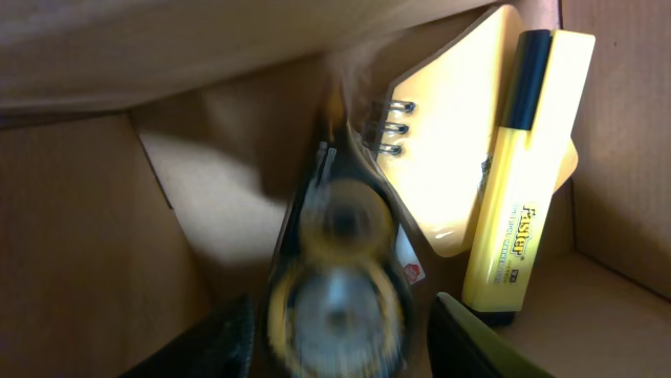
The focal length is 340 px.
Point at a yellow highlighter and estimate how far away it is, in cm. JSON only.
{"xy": [553, 54], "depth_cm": 11.3}
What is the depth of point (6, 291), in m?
0.063
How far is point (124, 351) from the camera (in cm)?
8.9
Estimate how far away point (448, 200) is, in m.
0.138
